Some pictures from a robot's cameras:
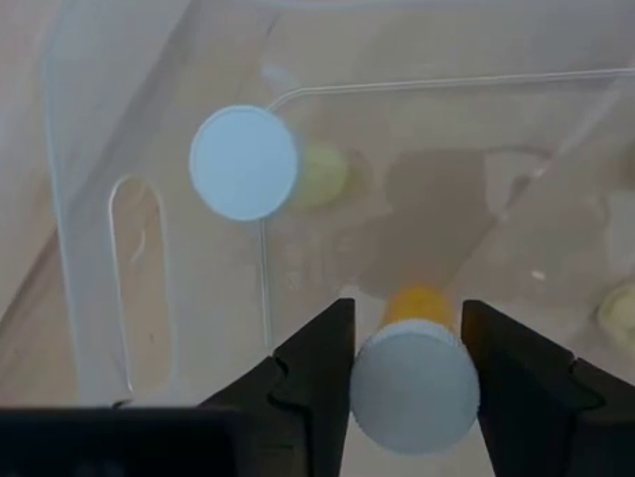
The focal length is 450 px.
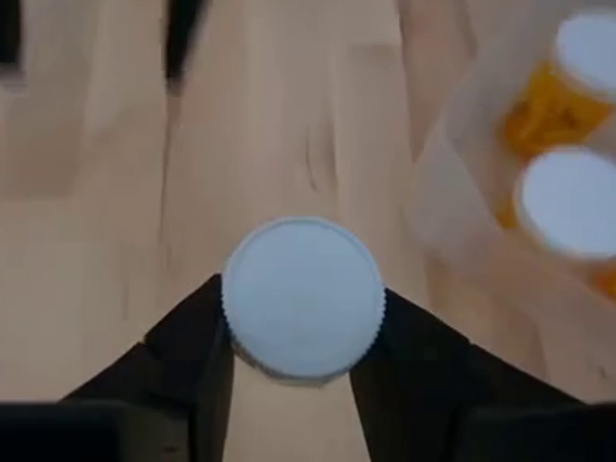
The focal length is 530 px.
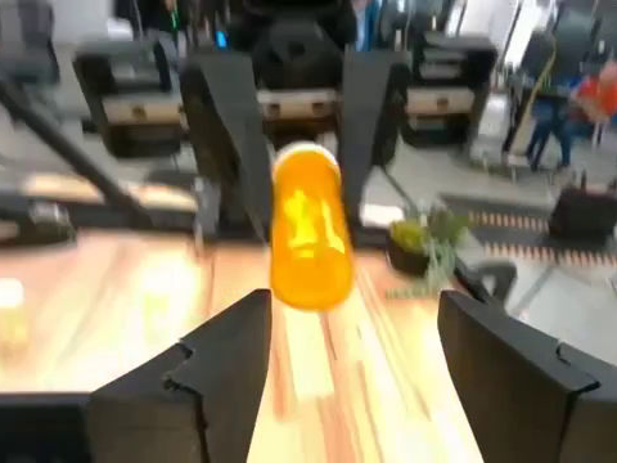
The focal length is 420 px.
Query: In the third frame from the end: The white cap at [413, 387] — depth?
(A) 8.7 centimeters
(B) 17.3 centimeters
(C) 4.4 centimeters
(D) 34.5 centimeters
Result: A
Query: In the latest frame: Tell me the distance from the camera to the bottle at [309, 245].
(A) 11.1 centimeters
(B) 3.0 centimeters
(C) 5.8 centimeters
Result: A
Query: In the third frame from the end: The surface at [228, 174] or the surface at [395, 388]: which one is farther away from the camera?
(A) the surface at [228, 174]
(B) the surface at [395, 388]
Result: A
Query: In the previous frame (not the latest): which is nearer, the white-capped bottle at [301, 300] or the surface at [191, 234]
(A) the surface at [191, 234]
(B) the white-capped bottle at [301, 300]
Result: B
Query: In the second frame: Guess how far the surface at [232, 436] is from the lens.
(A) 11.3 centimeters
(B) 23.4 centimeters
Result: B
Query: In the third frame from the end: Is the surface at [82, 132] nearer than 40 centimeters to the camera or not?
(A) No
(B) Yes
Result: B
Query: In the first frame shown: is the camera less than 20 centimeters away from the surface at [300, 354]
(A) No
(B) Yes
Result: B
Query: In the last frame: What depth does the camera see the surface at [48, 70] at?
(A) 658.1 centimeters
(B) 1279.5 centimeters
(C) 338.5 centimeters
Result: C
